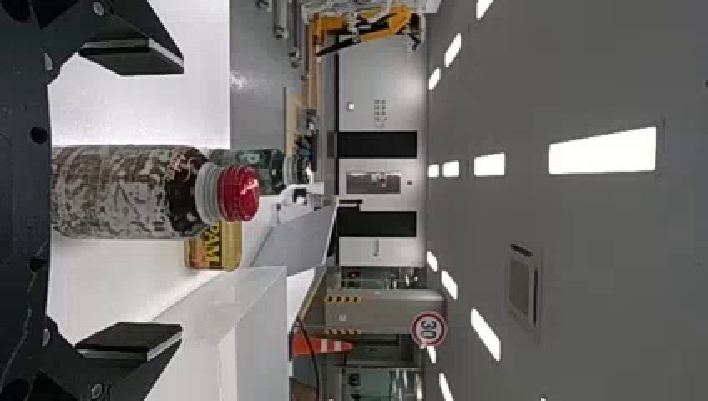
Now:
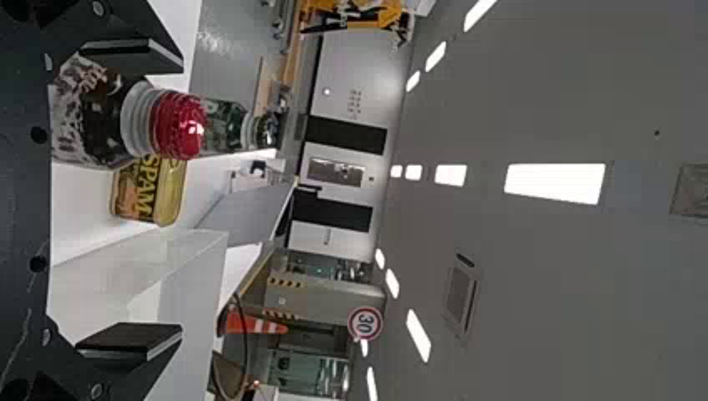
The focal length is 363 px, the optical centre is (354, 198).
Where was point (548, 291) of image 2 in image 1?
[617, 270]
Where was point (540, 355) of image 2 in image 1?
[621, 338]
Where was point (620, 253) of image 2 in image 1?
[691, 218]
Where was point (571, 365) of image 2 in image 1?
[659, 345]
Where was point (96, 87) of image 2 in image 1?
[174, 178]
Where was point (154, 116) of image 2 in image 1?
[220, 189]
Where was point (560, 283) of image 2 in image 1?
[628, 259]
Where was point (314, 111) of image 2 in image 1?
[342, 127]
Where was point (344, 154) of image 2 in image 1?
[378, 163]
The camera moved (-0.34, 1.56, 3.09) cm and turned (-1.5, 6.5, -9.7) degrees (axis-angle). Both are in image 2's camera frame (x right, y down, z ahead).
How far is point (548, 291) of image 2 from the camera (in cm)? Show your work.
Match in image 1: (617, 270)
Lens distortion: small
With the camera's turn undone = (617, 270) rotated by (1.5, -6.5, 9.7) degrees = (544, 292)
Parallax in x = 544 − 548 = -4 px, too small to triangulate
Estimated depth ≈ 223.7 cm
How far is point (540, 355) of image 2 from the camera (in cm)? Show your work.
Match in image 1: (621, 338)
Lens distortion: small
With the camera's turn undone = (621, 338) rotated by (1.5, -6.5, 9.7) degrees = (536, 354)
Parallax in x = 536 − 540 = -4 px, too small to triangulate
Estimated depth ≈ 220.8 cm
